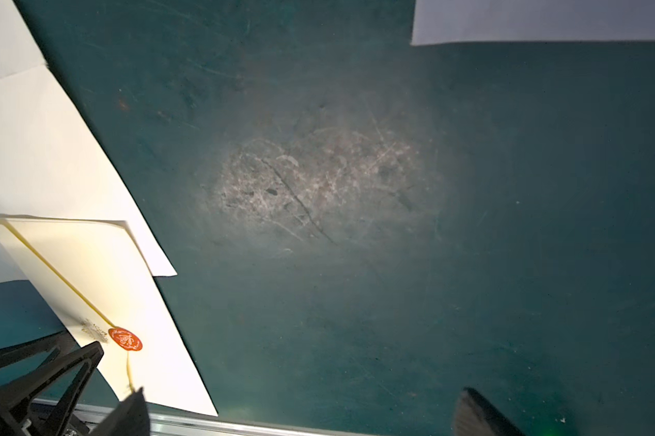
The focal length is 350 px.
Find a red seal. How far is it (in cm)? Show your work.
Position in the image: (123, 336)
Edge pixels: (109, 329), (141, 349)
Size in pixels = √((141 - 109)² + (349 - 329)²) = 38 px
True size ≈ 3.0 cm
Distance = focal length × true size / size in pixels = 350 × 3.0 / 38 = 27.6 cm
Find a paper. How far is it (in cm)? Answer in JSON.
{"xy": [82, 263], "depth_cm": 24.5}
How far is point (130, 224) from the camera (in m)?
0.21
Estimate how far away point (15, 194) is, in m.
0.22
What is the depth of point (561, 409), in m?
0.22
